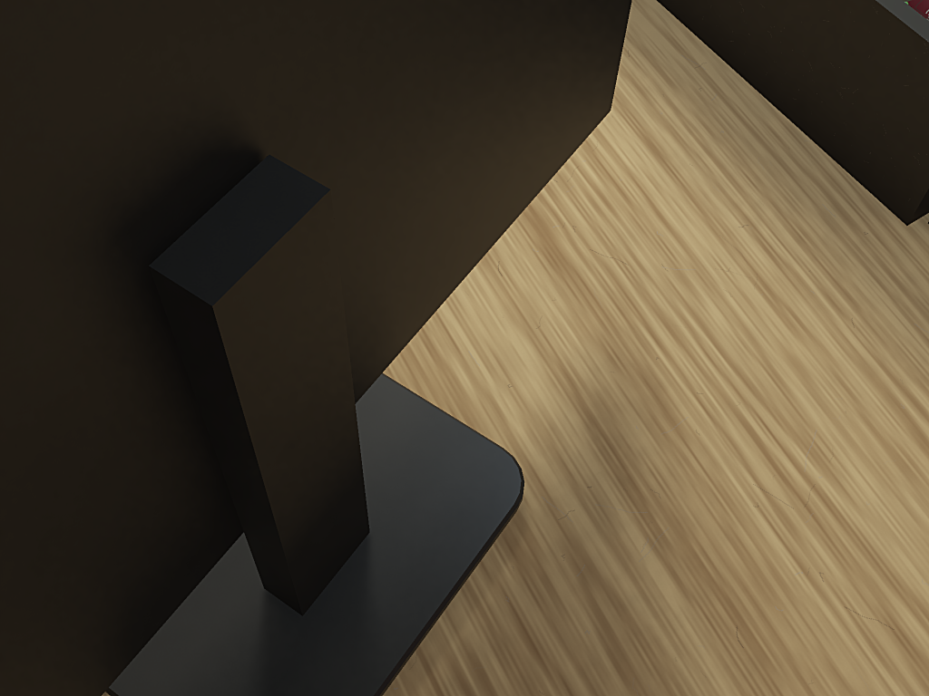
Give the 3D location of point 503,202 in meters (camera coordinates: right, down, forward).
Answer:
(0.020, -0.076, 0.569)

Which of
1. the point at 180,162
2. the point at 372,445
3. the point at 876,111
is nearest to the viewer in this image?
the point at 180,162

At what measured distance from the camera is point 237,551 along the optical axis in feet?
1.846

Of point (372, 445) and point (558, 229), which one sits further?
point (558, 229)

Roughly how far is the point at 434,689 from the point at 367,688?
0.033m

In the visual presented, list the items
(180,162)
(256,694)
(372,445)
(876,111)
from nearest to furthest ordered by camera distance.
(180,162)
(256,694)
(372,445)
(876,111)

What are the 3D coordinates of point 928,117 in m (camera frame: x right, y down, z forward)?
(0.275, -0.137, 0.649)

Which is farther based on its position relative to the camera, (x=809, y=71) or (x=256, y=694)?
(x=809, y=71)

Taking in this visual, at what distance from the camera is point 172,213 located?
1.066 ft

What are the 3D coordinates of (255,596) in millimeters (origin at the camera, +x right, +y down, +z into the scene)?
(-105, 125, 550)

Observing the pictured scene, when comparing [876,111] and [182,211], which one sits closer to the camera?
[182,211]

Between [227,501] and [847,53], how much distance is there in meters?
0.472

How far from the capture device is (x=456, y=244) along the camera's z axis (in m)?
0.541

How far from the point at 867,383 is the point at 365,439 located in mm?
294

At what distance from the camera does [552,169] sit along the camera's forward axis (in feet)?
2.003

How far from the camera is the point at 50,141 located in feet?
0.875

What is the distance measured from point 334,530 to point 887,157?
0.425 metres

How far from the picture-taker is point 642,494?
59.7cm

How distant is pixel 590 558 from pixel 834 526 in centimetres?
13.5

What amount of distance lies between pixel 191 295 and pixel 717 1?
55.5cm

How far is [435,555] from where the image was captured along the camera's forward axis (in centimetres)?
56.5

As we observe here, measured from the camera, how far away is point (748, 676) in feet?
1.788

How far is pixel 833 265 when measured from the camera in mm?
686
